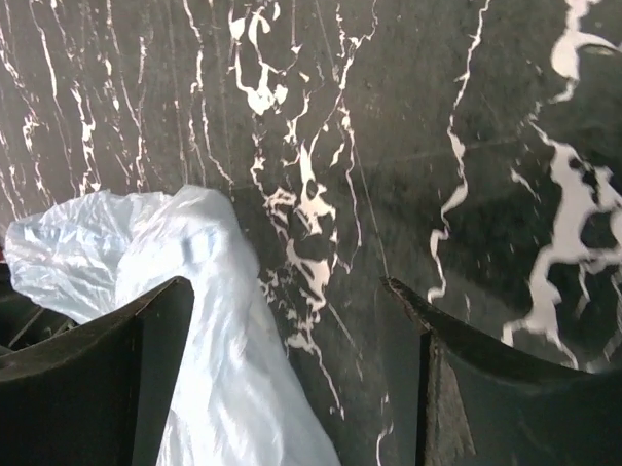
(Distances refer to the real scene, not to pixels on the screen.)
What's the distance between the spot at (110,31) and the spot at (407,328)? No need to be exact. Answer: Estimated: 242 millimetres.
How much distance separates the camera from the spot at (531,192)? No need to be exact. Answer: 132 millimetres from the camera.
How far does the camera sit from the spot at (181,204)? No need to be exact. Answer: It's roughly 219 millimetres from the lens.
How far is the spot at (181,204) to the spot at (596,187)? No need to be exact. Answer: Straight line: 172 millimetres.
